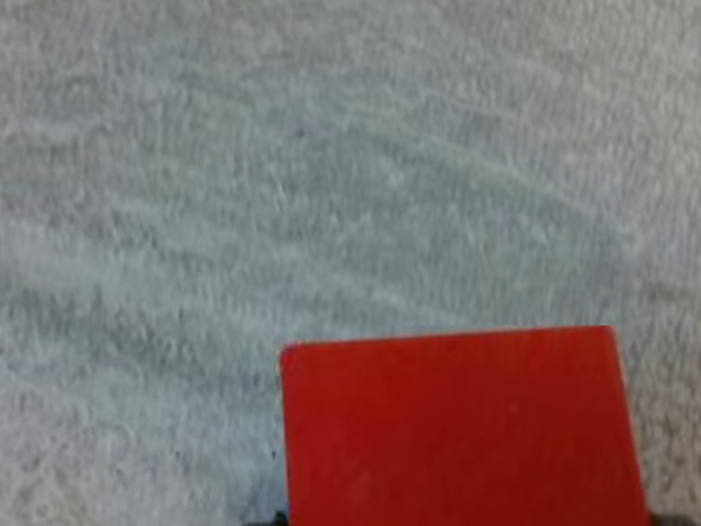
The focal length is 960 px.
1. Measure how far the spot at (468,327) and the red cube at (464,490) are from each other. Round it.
~4 in
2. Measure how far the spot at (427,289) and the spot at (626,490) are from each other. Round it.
~4 in
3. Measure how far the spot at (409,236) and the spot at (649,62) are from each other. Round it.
~3 in
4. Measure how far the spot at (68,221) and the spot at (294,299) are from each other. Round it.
~2 in
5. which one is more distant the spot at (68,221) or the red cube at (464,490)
I think the spot at (68,221).
